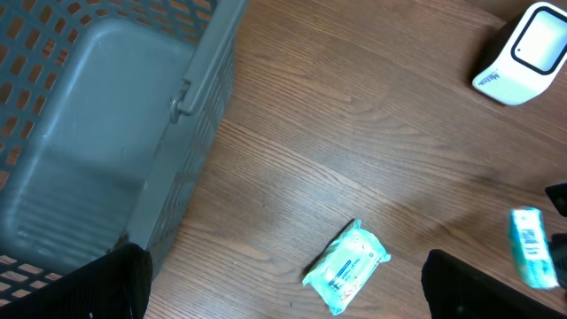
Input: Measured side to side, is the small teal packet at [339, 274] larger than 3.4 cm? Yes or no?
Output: Yes.
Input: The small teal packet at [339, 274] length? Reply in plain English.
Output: Physically, the small teal packet at [339, 274] is about 11.7 cm in length.
